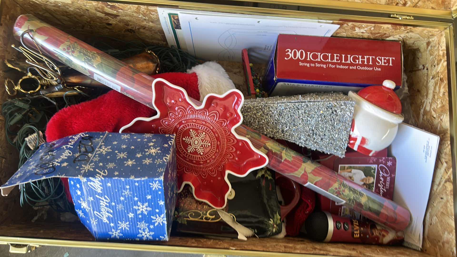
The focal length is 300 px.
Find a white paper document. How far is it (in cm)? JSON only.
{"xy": [233, 32], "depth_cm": 56.5}
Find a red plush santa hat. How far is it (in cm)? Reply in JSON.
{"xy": [129, 108], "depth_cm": 50.7}
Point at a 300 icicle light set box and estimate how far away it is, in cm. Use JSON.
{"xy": [330, 64], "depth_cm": 54.3}
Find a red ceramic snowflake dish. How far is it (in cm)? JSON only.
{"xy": [202, 139], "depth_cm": 47.6}
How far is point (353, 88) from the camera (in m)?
0.556
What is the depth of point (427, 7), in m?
0.520
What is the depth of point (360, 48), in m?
0.554
